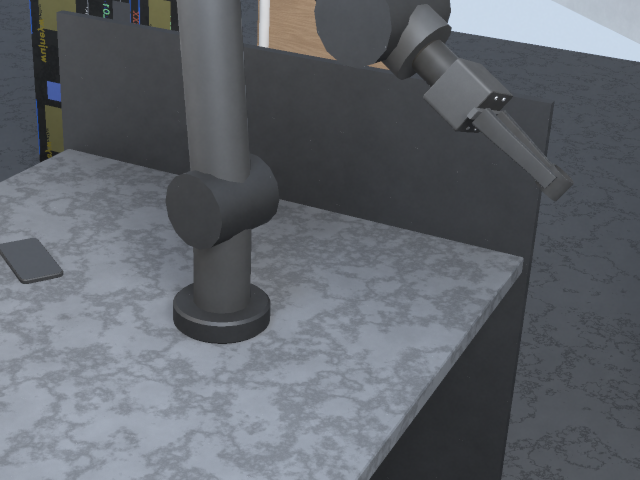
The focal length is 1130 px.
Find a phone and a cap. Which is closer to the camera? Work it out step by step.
Phone: at (30, 261), depth ≈ 179.1 cm
Cap: at (557, 183), depth ≈ 121.7 cm
Compare the depths: 121.7 < 179.1
Answer: cap
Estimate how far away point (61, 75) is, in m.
2.20
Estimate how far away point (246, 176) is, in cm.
155.1
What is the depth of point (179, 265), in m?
1.82
